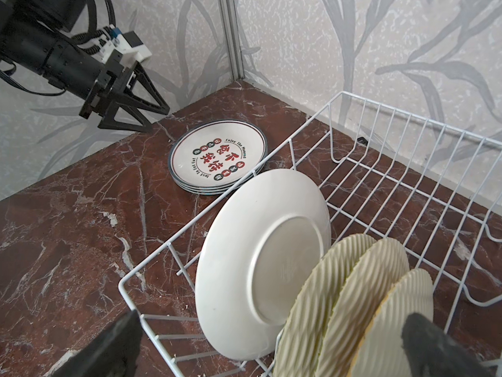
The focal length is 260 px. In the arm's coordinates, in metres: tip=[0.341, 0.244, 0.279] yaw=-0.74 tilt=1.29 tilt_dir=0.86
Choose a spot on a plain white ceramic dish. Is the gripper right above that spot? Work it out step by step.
Plain white ceramic dish: pixel (266, 245)
Where the gripper would land: below the image
Offset right in the image ≈ -0.016 m
Offset up in the image ≈ 0.111 m
Image right, in the arm's axes = (cos(yaw), sin(yaw)) = (cos(-0.74), sin(-0.74)) = (0.738, -0.674)
Image up, in the arm's axes = (-sin(yaw), cos(yaw)) = (0.674, 0.738)
Move = offset right · image right + offset up · image up = -0.016 · (0.738, -0.674) + 0.111 · (0.674, 0.738) = (0.063, 0.093) m
Goal = tip + move = (0.341, 0.244) + (0.063, 0.093) = (0.404, 0.337) m
Length of the move = √(0.063² + 0.093²) = 0.112 m
Lined up (within 0.02 m)? 0.112 ≥ 0.02, so no
